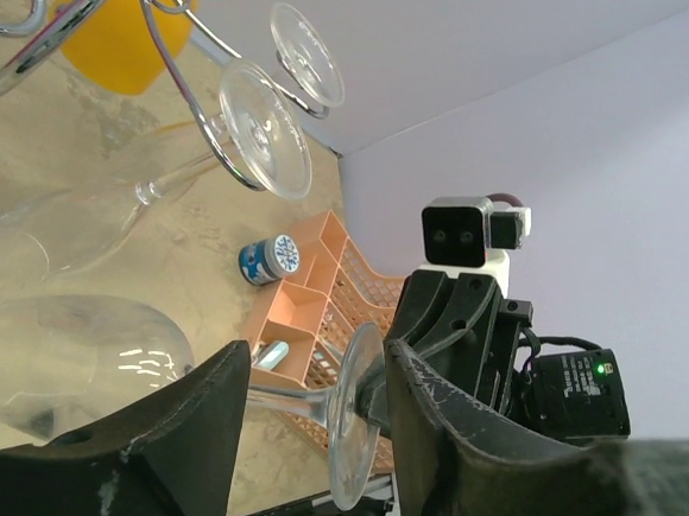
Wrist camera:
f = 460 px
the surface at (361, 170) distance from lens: 112.7 cm
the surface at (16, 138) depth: 46.2 cm
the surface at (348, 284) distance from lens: 81.0 cm
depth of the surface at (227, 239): 69.4 cm
